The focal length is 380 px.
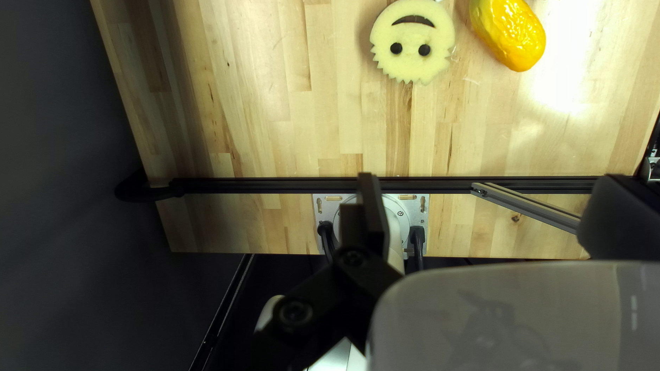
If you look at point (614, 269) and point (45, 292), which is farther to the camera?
point (45, 292)

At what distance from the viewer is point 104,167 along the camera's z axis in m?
0.580

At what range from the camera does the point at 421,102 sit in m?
0.529

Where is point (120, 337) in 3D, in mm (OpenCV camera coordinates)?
(-344, 250, 612)

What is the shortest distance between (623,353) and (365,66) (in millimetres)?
492

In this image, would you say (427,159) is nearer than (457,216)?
Yes

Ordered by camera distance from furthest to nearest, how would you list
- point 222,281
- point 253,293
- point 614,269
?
point 253,293 > point 222,281 > point 614,269

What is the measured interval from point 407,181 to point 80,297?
1.675ft

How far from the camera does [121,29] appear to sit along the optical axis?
528mm

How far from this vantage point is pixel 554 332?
2.56 inches

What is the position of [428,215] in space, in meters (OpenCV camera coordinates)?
(0.160, 0.050, 0.612)

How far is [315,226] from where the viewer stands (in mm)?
647

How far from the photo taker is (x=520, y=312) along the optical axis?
6.9 centimetres

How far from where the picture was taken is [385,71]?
481 millimetres

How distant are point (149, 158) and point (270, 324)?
1.987 ft

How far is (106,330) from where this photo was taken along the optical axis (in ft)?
1.919

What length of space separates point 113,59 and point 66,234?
259 millimetres

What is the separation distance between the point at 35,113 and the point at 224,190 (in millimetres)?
263

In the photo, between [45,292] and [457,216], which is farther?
[457,216]

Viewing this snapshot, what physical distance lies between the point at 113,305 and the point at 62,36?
1.325 feet

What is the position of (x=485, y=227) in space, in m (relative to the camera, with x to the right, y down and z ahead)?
(0.254, 0.069, 0.612)

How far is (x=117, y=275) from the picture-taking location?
60.7 cm

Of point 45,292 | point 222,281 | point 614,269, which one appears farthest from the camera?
point 222,281
